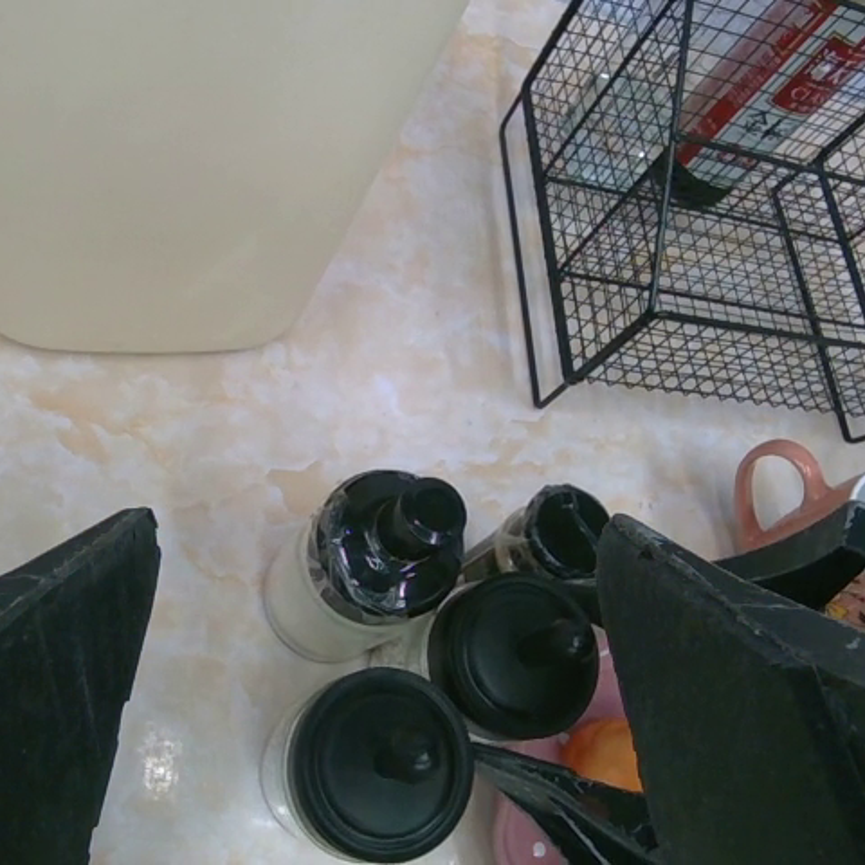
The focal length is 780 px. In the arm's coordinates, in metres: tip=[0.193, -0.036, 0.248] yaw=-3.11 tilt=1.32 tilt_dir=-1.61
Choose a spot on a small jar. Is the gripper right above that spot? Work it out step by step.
Small jar: at (364, 572)
Where the gripper would land: (219, 689)
Offset right in the picture ≈ 0.036 m
Offset up in the picture ≈ 0.029 m
Picture right, in the arm's axes = (cos(yaw), sin(yaw)) = (cos(-3.11), sin(-3.11)) = (-1.000, -0.032)
Picture up, in the arm's axes = (-sin(yaw), cos(yaw)) = (0.032, -1.000)
Move = offset right × picture right + offset up × picture up = 0.036 × (-1.000, -0.032) + 0.029 × (0.032, -1.000) = (-0.035, -0.030) m
New position = tip + move = (0.193, -0.036) + (-0.035, -0.030) = (0.158, -0.066) m
Distance to move = √((-0.035)² + (-0.030)²) = 0.046 m
Lined up (within 0.02 m)? 0.046 ≥ 0.02, so no
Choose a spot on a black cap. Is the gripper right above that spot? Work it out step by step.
Black cap: at (381, 755)
Where the gripper would land: (219, 689)
Offset right in the picture ≈ 0.043 m
Offset up in the picture ≈ -0.032 m
Picture right, in the arm's axes = (cos(yaw), sin(yaw)) = (cos(-3.11), sin(-3.11)) = (-1.000, -0.032)
Picture up, in the arm's axes = (-sin(yaw), cos(yaw)) = (0.032, -1.000)
Move = offset right × picture right + offset up × picture up = 0.043 × (-1.000, -0.032) + (-0.032) × (0.032, -1.000) = (-0.044, 0.031) m
New position = tip + move = (0.193, -0.036) + (-0.044, 0.031) = (0.149, -0.005) m
Distance to move = √((-0.044)² + 0.031²) = 0.054 m
Lined up (within 0.02 m)? 0.054 ≥ 0.02, so no
